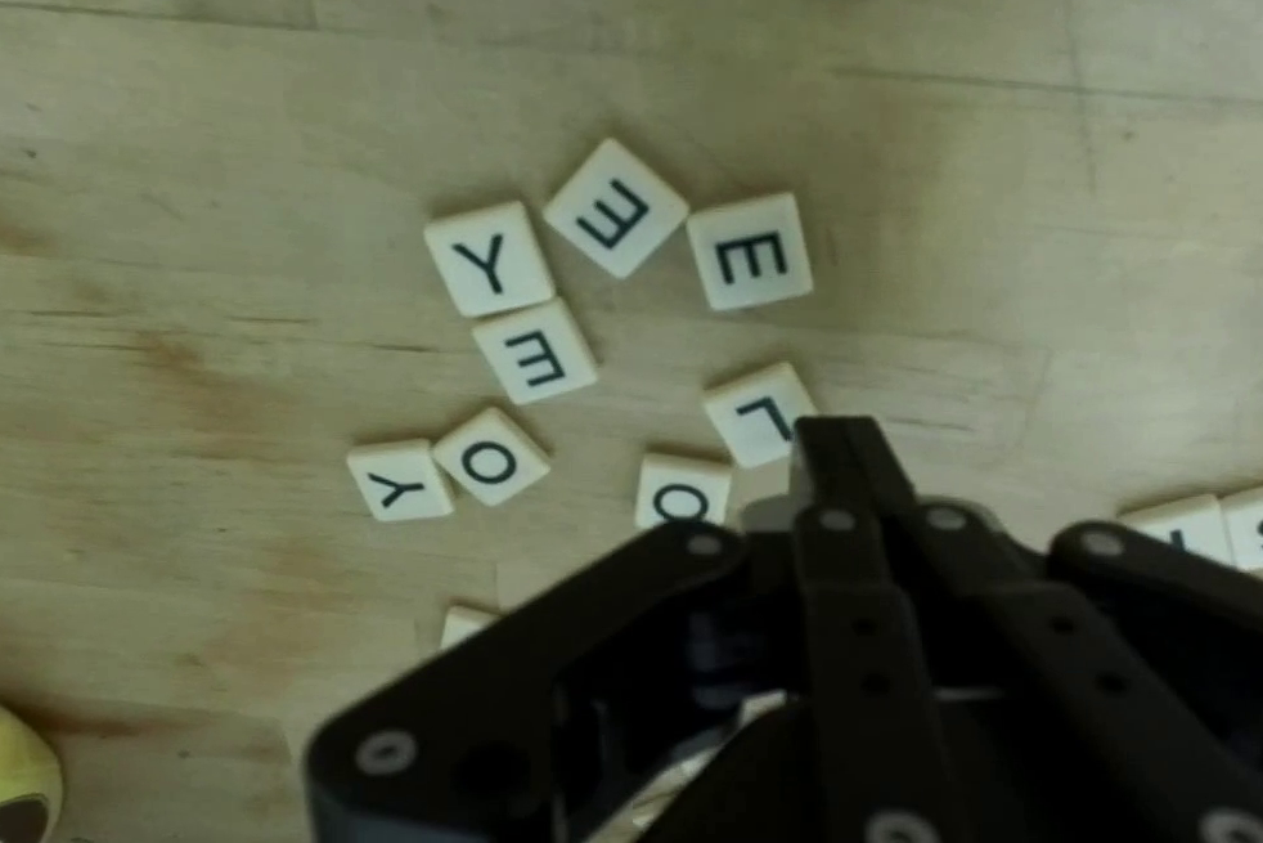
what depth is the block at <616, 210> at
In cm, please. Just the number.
16.1

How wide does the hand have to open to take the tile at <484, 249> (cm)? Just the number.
1.9

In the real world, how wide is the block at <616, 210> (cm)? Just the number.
1.9

